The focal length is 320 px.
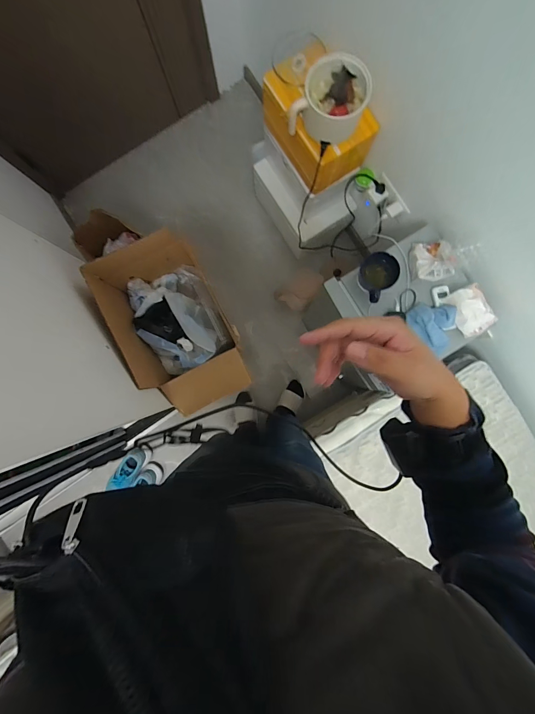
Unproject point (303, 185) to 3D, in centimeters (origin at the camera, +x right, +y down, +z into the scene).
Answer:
(13.2, -62.3, 117.4)

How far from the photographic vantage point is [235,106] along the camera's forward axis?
1.642 meters

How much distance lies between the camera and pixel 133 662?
0.162 m

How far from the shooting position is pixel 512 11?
28.49 inches

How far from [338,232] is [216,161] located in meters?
0.788

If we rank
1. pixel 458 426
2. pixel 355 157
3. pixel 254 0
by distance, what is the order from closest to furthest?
pixel 458 426 → pixel 355 157 → pixel 254 0

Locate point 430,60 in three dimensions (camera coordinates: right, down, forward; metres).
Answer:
(0.449, -0.818, 0.891)

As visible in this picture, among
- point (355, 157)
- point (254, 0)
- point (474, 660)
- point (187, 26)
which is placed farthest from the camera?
point (254, 0)

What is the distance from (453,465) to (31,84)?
191.9 centimetres

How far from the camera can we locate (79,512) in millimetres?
244

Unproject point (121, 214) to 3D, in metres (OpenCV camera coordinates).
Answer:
(-0.812, -0.794, 1.796)

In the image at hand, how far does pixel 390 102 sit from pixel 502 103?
12.89 inches

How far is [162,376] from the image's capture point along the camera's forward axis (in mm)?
975

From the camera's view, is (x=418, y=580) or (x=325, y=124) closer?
(x=418, y=580)

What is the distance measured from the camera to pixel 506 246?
36.14 inches

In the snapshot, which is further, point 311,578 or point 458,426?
point 458,426

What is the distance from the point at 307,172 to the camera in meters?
1.064

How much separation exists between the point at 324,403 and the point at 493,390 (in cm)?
63.8

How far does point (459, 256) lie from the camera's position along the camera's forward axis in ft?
2.700

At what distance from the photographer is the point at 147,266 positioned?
0.987 meters

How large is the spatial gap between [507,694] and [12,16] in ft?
6.496

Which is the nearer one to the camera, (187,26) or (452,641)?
(452,641)

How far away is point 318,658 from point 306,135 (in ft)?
3.803
